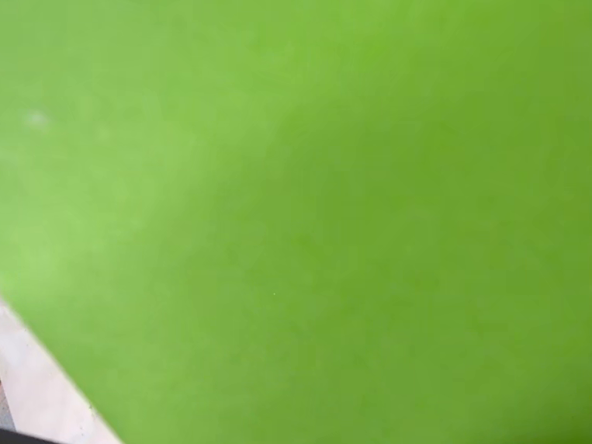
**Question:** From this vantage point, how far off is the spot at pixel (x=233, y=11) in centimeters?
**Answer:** It's about 4.5 centimeters away.

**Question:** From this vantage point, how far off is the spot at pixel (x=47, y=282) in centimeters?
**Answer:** It's about 6.1 centimeters away.

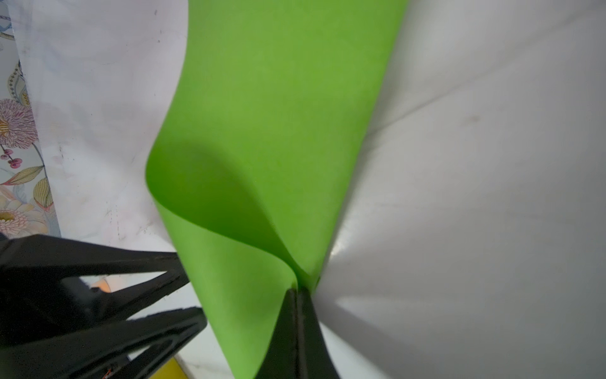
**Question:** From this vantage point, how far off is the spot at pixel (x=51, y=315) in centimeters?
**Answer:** It's about 10.6 centimeters away.

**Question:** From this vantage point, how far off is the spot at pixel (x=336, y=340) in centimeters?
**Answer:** It's about 9.0 centimeters away.

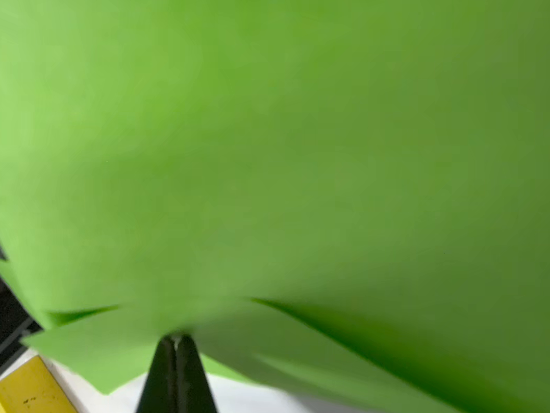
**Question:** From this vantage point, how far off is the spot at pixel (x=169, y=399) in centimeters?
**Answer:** It's about 7.3 centimeters away.

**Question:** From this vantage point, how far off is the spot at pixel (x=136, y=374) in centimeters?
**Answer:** It's about 10.9 centimeters away.

